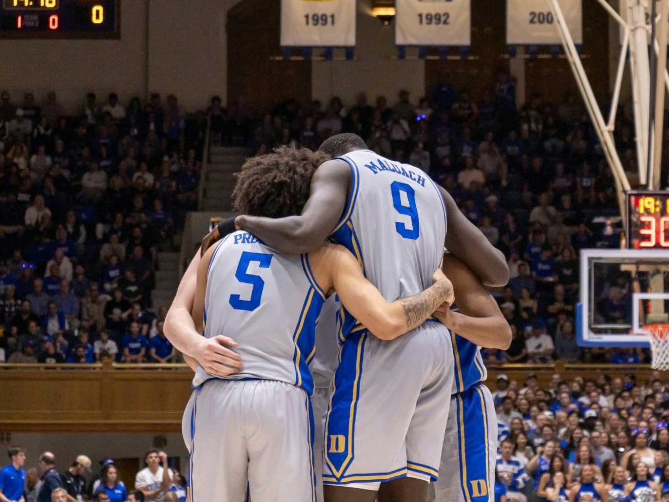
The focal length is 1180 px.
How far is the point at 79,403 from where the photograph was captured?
59.7ft

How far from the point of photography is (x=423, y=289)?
4.63 metres

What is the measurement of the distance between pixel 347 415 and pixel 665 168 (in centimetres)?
1929

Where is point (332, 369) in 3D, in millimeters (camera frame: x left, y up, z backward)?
(6, -501, -4977)

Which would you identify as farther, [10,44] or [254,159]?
[10,44]

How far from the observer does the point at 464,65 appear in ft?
84.0

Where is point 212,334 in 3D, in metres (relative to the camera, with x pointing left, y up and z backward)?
(0.47, -0.32, -4.54)

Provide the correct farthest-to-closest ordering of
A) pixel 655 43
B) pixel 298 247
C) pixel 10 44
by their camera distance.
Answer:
pixel 10 44 → pixel 655 43 → pixel 298 247

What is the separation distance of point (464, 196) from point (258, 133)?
4.38m

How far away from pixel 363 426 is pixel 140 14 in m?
21.7

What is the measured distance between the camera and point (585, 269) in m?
12.2

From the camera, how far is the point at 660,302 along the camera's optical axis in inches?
489

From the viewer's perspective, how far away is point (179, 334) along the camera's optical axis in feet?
15.2

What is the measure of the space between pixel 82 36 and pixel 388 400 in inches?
445

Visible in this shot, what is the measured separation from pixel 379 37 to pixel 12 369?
11130 mm

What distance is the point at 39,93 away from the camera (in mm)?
24544

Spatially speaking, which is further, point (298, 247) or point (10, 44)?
point (10, 44)

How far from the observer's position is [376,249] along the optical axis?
4563mm

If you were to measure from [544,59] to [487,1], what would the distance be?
5.81 feet

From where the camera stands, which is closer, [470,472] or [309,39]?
[470,472]

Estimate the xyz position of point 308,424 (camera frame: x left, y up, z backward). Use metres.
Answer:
(0.10, -0.66, -4.48)

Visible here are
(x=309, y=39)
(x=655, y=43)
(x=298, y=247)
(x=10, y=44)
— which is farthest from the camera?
(x=10, y=44)

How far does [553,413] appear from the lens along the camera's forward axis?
15.0 meters
